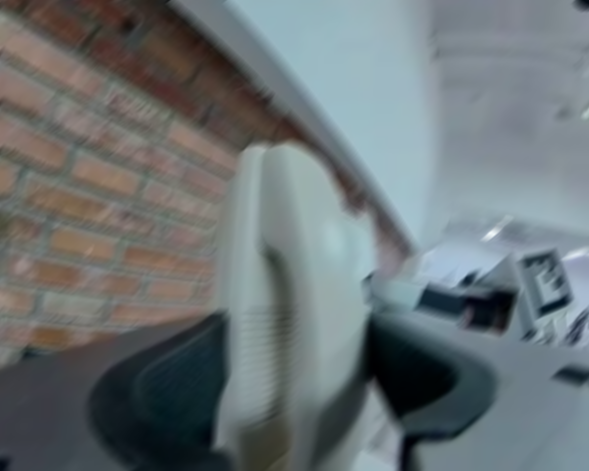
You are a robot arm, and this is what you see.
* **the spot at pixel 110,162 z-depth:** 30 cm
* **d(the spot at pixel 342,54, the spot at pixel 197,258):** 59 cm
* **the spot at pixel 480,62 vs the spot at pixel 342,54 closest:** The spot at pixel 342,54
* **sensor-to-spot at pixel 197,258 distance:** 49 cm
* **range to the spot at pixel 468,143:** 249 cm
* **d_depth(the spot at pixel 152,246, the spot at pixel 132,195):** 5 cm
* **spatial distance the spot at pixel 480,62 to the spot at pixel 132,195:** 227 cm
